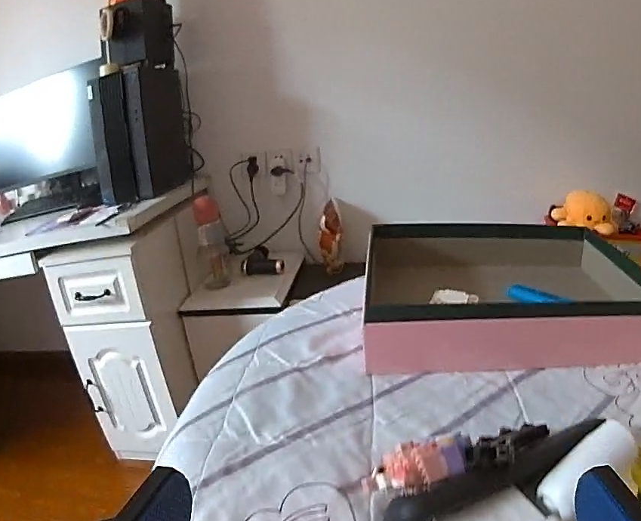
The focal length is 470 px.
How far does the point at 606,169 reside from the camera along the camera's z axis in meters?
1.322

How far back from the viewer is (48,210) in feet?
4.463

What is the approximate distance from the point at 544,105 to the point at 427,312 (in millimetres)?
1258

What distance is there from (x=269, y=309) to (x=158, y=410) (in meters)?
0.420

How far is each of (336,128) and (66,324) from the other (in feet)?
3.156

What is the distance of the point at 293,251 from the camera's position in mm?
1539

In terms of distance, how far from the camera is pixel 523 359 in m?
0.346

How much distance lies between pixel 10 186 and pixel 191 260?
82.9 centimetres

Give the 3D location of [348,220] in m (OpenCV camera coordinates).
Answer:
(0.088, -0.128, 1.493)

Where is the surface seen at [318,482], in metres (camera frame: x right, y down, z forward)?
(-0.003, 0.129, 0.252)

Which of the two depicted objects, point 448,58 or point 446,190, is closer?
point 448,58

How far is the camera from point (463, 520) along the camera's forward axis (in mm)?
194

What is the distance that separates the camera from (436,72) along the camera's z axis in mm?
1317

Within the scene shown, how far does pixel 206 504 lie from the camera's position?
240 millimetres

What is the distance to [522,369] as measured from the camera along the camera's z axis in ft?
1.143

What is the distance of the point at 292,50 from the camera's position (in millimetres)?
1348

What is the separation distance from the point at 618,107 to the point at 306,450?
5.008ft

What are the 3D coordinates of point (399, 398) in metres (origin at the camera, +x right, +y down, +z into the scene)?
(0.057, 0.101, 0.327)

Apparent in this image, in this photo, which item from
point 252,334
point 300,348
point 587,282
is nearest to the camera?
point 300,348

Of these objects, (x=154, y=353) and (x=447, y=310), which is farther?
(x=154, y=353)

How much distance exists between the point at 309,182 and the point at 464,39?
66.6 centimetres

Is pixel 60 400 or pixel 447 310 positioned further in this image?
pixel 60 400

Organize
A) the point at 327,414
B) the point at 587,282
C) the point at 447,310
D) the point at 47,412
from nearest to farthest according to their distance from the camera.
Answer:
the point at 327,414 < the point at 447,310 < the point at 587,282 < the point at 47,412
